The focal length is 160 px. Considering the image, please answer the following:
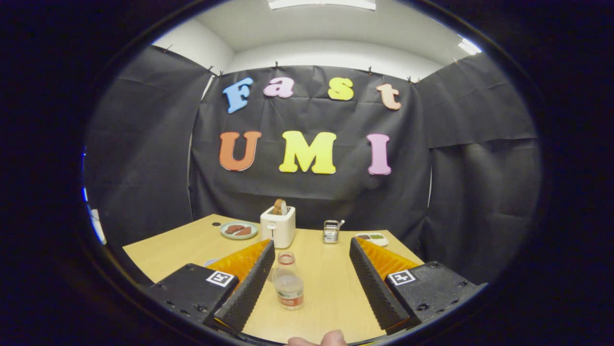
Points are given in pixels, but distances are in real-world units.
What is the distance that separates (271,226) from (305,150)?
1.916 feet

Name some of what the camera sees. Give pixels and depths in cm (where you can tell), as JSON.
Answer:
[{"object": "light wooden table", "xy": [330, 288], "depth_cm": 36.1}, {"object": "small clear plastic bottle", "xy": [288, 282]}]

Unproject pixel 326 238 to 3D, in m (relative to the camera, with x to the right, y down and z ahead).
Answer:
(0.070, 0.312, 0.678)

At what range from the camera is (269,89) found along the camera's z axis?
1037 millimetres

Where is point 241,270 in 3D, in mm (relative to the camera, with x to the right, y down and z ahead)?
(-49, 73, 84)

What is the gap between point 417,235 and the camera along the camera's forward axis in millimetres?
875

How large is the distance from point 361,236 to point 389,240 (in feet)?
0.473

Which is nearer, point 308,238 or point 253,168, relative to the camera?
point 308,238

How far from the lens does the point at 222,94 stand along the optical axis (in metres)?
1.076

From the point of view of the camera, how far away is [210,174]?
98.5 cm

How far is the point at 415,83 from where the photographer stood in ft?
2.995

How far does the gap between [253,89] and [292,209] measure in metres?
1.142

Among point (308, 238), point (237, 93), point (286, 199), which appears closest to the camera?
point (308, 238)

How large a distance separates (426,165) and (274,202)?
3.486 ft

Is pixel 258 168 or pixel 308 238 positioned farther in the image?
pixel 258 168

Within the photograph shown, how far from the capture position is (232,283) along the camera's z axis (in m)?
0.061

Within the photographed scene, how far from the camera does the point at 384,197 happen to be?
911 millimetres

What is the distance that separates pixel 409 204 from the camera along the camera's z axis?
888 mm
